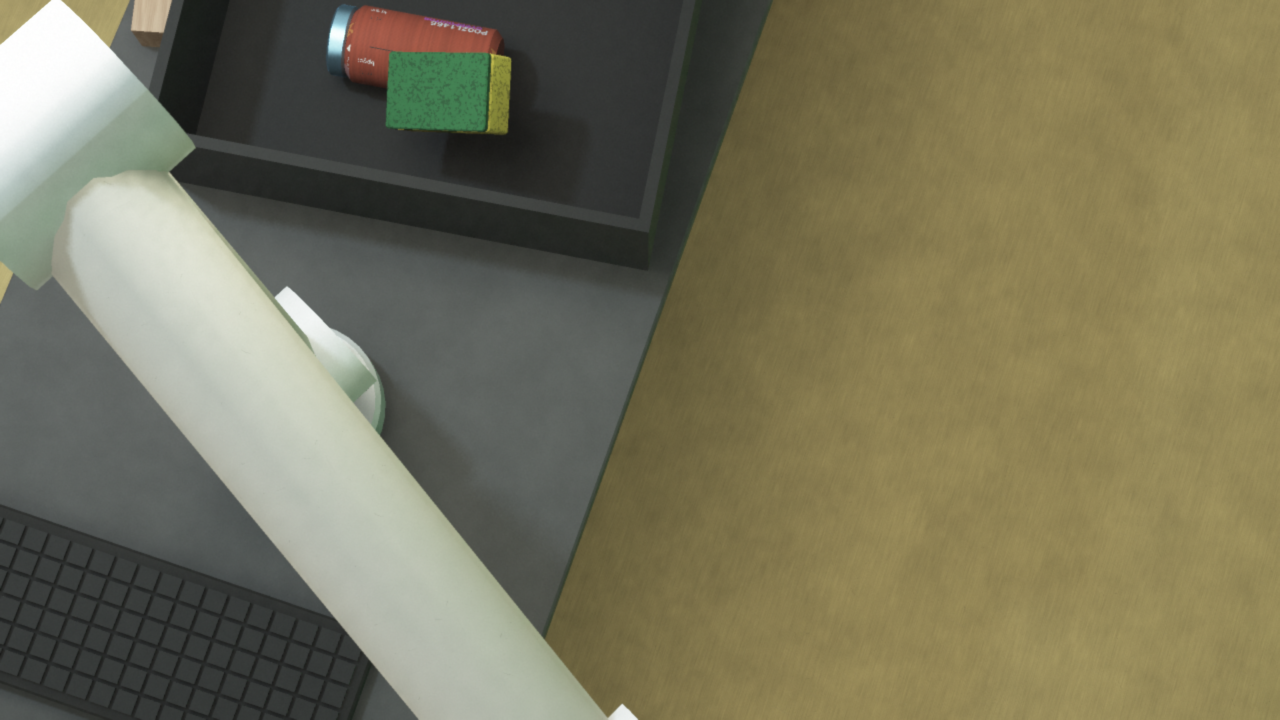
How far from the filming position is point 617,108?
1601mm

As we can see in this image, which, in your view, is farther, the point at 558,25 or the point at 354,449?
the point at 558,25

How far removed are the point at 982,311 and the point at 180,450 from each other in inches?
41.19

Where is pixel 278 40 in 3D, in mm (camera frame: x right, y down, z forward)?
(-303, -268, 1613)

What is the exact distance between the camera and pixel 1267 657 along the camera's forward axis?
2165mm

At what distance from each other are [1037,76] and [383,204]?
1.05 metres

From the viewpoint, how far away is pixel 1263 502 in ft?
7.22

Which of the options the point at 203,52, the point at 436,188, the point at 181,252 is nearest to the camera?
the point at 181,252

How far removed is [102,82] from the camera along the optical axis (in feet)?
3.01

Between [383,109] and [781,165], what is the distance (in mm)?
778

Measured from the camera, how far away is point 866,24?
2314mm

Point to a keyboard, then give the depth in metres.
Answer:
(160, 636), 1.501 metres

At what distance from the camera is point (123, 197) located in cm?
93.2

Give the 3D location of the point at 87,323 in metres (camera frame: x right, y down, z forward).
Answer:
(-0.451, -0.030, 1.568)

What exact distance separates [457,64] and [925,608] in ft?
3.20

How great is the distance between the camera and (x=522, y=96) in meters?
1.60

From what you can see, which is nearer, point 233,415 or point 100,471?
point 233,415

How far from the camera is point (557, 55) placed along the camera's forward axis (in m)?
1.61
